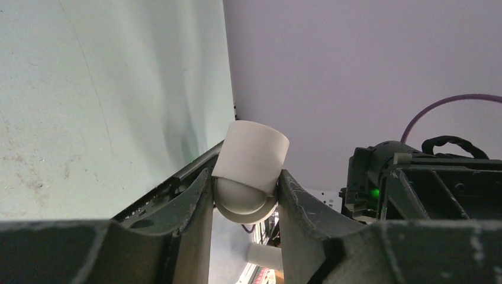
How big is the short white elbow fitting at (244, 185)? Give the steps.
Actual span: about 5.2 cm
Edge pixels: (237, 222), (258, 123)
Span in the image = sqrt((258 - 237)^2 + (222 - 123)^2) = 101 px
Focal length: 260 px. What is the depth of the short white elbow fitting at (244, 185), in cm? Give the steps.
Distance from the camera = focal length * actual span / span in the image = 260 * 5.2 / 101 = 13.4 cm
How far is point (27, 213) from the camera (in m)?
0.304
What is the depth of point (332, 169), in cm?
82.3
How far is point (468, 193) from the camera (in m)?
0.160
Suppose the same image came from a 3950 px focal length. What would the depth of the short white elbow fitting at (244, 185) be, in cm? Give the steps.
Distance from the camera = focal length * actual span / span in the image = 3950 * 5.2 / 101 = 203.4 cm
